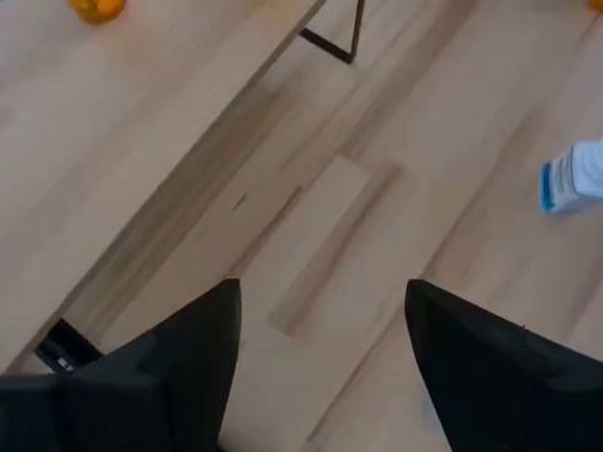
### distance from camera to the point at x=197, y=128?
Approximately 0.269 m

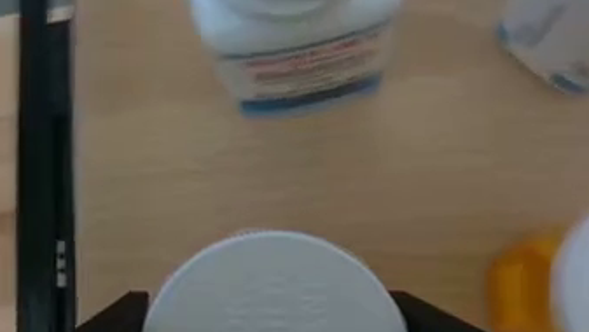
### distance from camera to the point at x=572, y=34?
Approximately 0.149 m

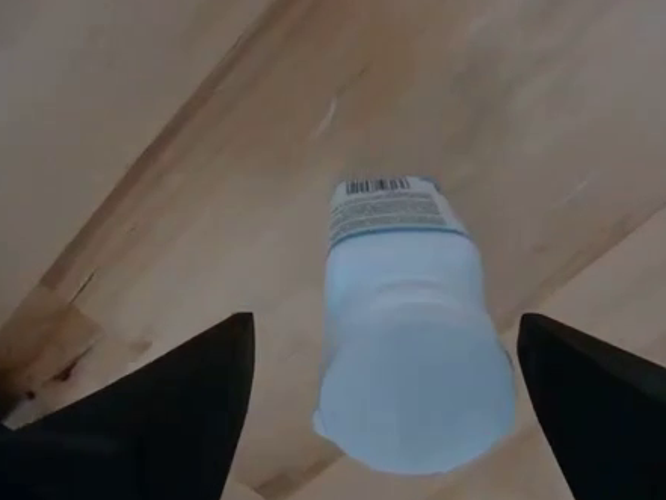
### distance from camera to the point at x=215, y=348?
Approximately 0.084 m

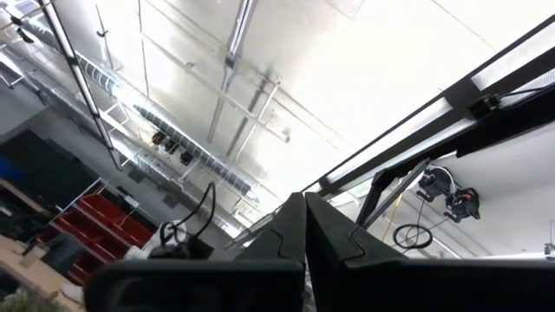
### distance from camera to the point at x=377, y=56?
Approximately 1.356 m

